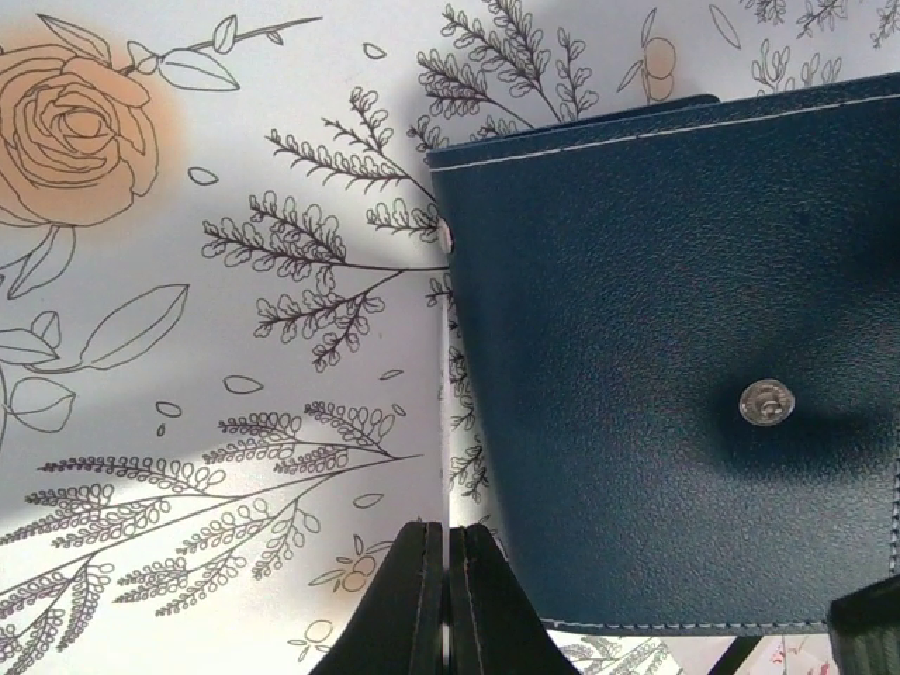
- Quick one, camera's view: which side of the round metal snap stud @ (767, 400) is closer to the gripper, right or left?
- left
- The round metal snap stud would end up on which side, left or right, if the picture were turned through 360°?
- right
